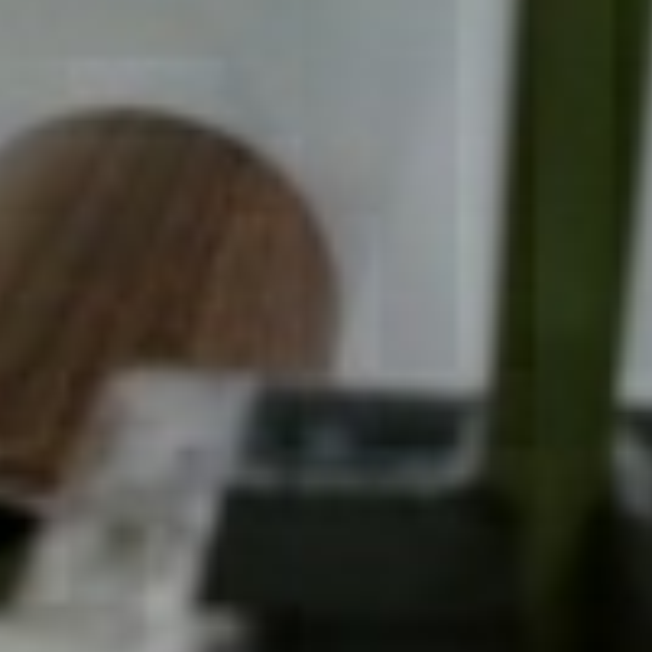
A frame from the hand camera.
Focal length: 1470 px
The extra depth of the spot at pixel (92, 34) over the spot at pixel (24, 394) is 119 millimeters.
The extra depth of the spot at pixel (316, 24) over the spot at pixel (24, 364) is 107 millimeters.
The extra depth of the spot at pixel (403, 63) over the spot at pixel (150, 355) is 94 millimeters.
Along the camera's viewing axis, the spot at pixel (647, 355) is 333 millimeters out.
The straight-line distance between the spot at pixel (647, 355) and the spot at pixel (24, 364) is 173 millimeters.
